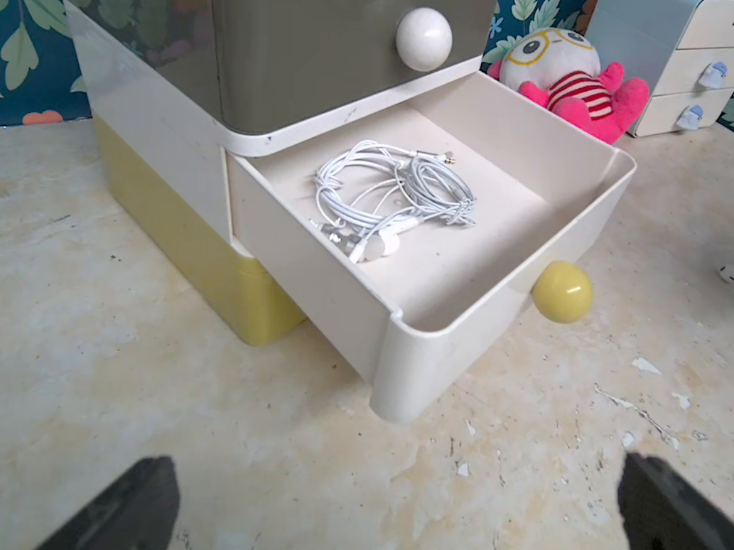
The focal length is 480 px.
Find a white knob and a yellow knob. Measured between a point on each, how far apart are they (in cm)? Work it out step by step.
White knob: at (423, 28), depth ≈ 23.1 cm
Yellow knob: at (565, 292), depth ≈ 22.1 cm
Gap across the image ≈ 13.5 cm
Depth gap = 23.1 − 22.1 = 1.0 cm
Distance = √(gap across the image² + depth gap²) = √(13.5² + 1.0²) = 13.5 cm
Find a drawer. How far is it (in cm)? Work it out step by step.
Pixel: (479, 259)
Edge pixels: (298, 305), (543, 108)
Apparent span = √((543 − 298)² + (305 − 108)²) = 314 px
Physical span ≈ 18.0 cm
Distance = focal length × physical span ÷ apparent span = 480 × 18.0 ÷ 314 = 27.5 cm
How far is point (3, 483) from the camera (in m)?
0.23
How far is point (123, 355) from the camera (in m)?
0.28
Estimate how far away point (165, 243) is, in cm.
32.9
